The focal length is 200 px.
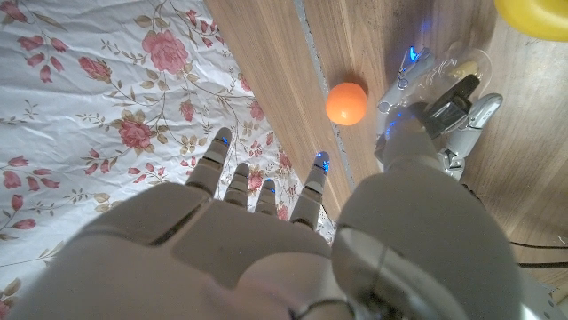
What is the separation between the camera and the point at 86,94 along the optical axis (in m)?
0.357

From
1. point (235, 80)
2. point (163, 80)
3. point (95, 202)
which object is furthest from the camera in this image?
point (235, 80)

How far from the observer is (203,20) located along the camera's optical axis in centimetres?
46.8

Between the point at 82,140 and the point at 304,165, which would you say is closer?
the point at 82,140

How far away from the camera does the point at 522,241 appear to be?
1.324ft

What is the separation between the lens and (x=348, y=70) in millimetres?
364

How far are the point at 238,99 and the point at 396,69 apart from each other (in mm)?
409

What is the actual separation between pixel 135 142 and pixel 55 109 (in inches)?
4.60

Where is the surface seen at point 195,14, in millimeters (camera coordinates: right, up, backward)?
(-209, 321, -454)

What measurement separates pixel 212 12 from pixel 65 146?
38.7 centimetres

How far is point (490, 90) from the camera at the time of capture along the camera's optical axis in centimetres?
26.4

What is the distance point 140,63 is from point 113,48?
0.143 feet

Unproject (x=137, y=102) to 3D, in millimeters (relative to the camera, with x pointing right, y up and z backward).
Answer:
(-313, 124, -414)

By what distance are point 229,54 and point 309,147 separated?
12.86 inches

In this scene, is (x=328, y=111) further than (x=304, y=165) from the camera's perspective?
No

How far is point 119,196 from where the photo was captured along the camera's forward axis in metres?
0.412

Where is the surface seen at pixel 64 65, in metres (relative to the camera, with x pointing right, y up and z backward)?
(-0.370, 0.155, -0.330)

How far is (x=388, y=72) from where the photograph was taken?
324mm

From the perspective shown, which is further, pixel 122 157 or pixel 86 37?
pixel 122 157

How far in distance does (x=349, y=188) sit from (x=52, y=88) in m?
0.706

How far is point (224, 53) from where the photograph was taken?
1.700 feet

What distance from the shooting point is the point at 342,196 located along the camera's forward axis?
729mm

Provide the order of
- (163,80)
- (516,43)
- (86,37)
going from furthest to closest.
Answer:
(163,80), (86,37), (516,43)
